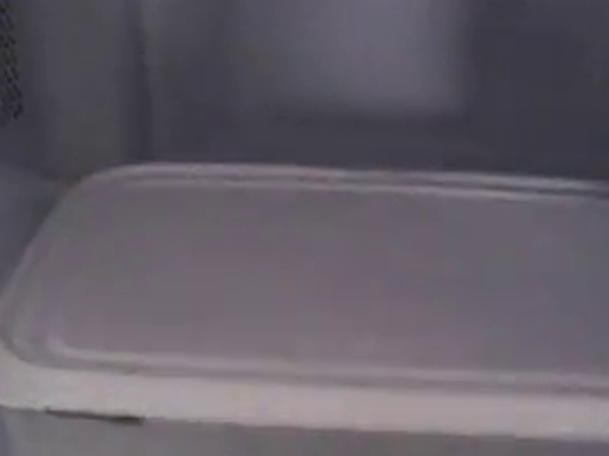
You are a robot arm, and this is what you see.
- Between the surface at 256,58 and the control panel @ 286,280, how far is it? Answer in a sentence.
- There isn't a control panel in this view.
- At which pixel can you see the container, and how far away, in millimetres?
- 368,288, 294 millimetres
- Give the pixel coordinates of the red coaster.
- I can't tell, because I don't see any red coaster.
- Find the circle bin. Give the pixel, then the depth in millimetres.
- The camera can't see the circle bin from here.
